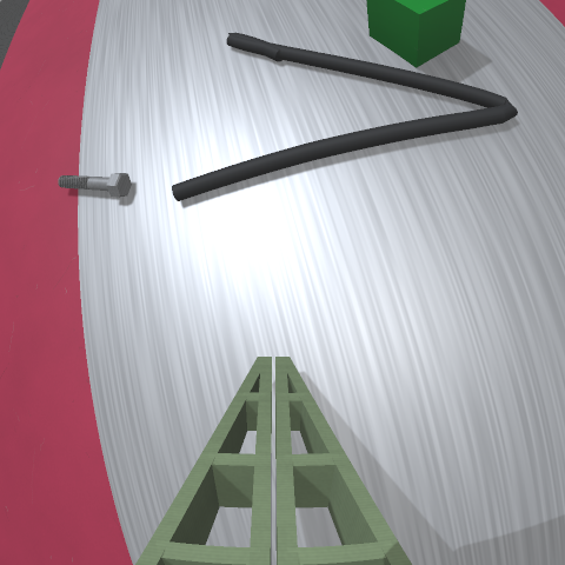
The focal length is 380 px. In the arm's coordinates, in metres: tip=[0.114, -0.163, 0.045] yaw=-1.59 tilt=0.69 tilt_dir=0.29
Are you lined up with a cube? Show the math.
Cube: at (416, 26)
Going straight down, the gripper lands at: (279, 365)
Offset right in the image ≈ 0.055 m
Offset up in the image ≈ 0.114 m
Image right, in the arm's axes = (cos(yaw), sin(yaw)) = (cos(-1.59), sin(-1.59)) = (-0.019, -1.000)
Image up, in the arm's axes = (-sin(yaw), cos(yaw)) = (1.000, -0.019)
Move = offset right × image right + offset up × image up = 0.055 × (-0.019, -1.000) + 0.114 × (1.000, -0.019) = (0.113, -0.057) m
Goal = tip + move = (0.114, -0.163) + (0.113, -0.057) = (0.227, -0.220) m
Distance to move = √(0.113² + (-0.057)²) = 0.127 m
Lined up (within 0.02 m)? 0.127 ≥ 0.02, so no
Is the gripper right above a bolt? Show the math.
Bolt: at (113, 184)
Going straight down, the gripper lands at: (279, 365)
Offset right in the image ≈ -0.066 m
Offset up in the image ≈ 0.068 m
Image right, in the arm's axes = (cos(yaw), sin(yaw)) = (cos(-1.59), sin(-1.59)) = (-0.019, -1.000)
Image up, in the arm's axes = (-sin(yaw), cos(yaw)) = (1.000, -0.019)
Move = offset right × image right + offset up × image up = -0.066 × (-0.019, -1.000) + 0.068 × (1.000, -0.019) = (0.069, 0.065) m
Goal = tip + move = (0.114, -0.163) + (0.069, 0.065) = (0.183, -0.098) m
Distance to move = √(0.069² + 0.065²) = 0.095 m
Lined up (within 0.02 m)? 0.095 ≥ 0.02, so no
